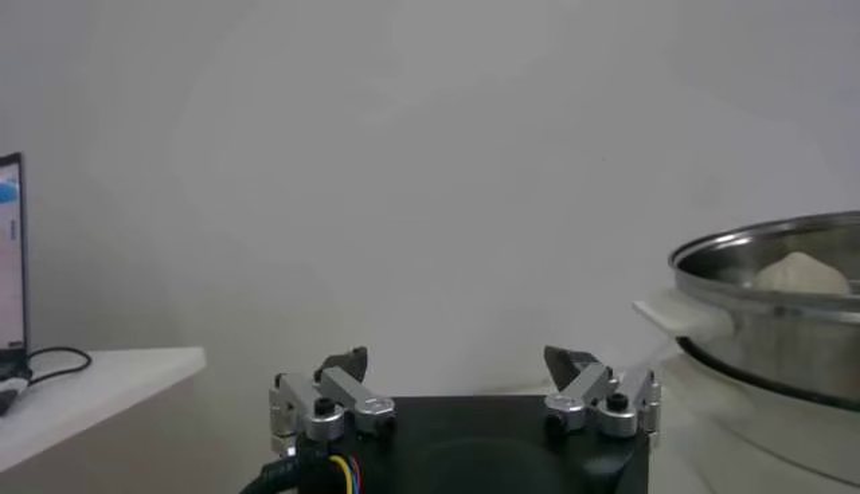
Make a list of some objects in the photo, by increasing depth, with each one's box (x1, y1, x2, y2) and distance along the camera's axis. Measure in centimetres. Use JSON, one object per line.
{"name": "metal steamer pot", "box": [636, 212, 860, 411], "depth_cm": 28.3}
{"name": "white electric cooker", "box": [634, 291, 860, 494], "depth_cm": 35.7}
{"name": "white steamed bun", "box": [752, 252, 851, 295], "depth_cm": 40.7}
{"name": "laptop", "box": [0, 153, 28, 381], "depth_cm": 51.4}

